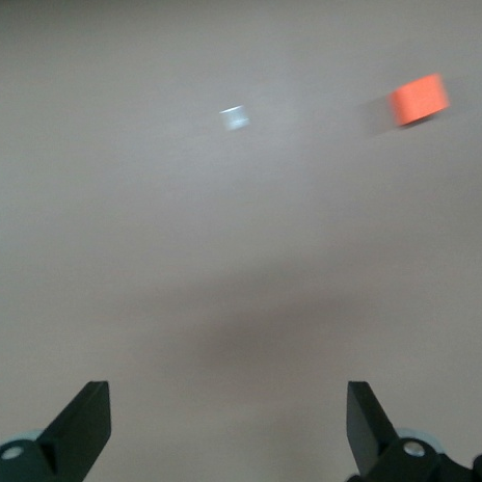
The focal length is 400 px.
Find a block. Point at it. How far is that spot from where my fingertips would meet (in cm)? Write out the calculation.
Where the fingertips would meet: at (230, 389), depth ≈ 16.4 cm
Block: at (420, 98), depth ≈ 55.1 cm
Forward = object depth − fingertip depth = 55.1 − 16.4 = 38.7 cm
Right of the fingertips ≈ 23.7 cm
Down from the fingertips ≈ -25.4 cm
Distance = √(forward² + right² + down²) = √(38.7² + 23.7² + (-25.4)²) = 52.0 cm
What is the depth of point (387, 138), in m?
0.596
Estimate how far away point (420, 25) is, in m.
0.577
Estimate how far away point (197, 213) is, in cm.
60.6
